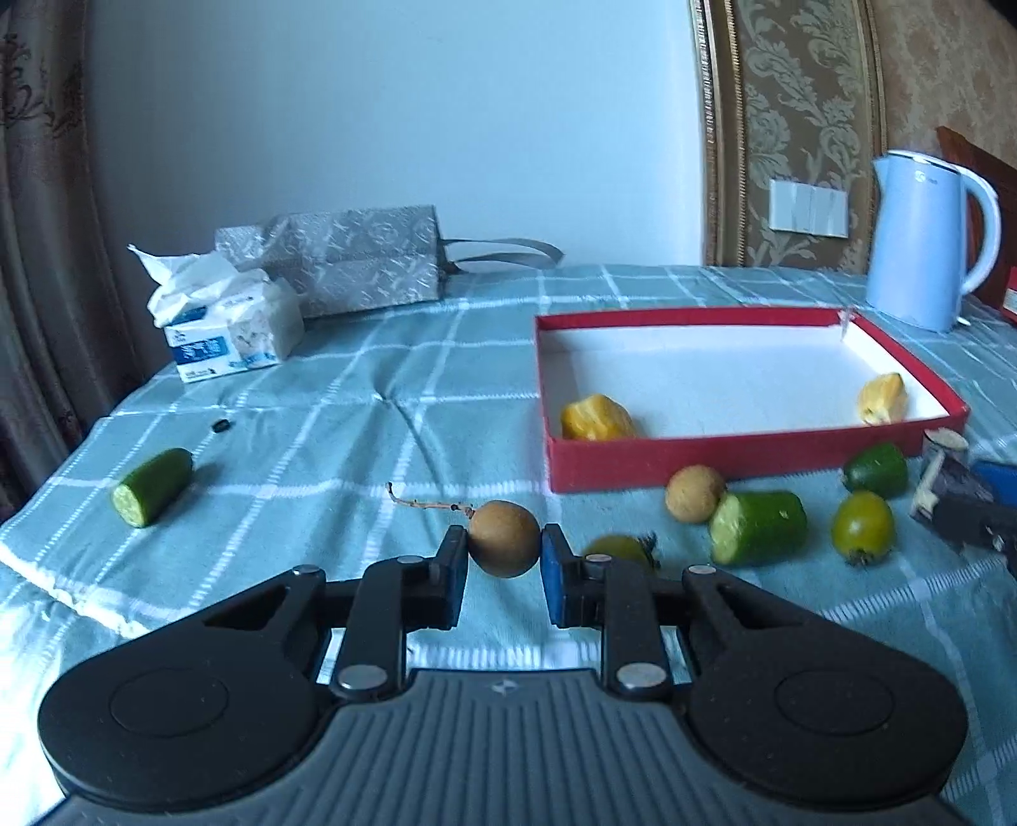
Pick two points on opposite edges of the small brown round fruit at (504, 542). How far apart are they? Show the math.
Real size ≈ 2.4 cm
Edge pixels: (504, 501), (504, 577)
Size in pixels = 577 − 501 = 76 px
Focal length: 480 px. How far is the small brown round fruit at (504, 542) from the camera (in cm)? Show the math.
Depth = focal length × real size / size in pixels = 480 × 2.4 / 76 = 15.2 cm
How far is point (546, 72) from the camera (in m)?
0.630
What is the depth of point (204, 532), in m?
0.243
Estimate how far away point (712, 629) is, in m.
0.071
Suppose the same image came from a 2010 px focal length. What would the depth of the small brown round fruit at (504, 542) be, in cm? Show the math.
Depth = focal length × real size / size in pixels = 2010 × 2.4 / 76 = 63.5 cm
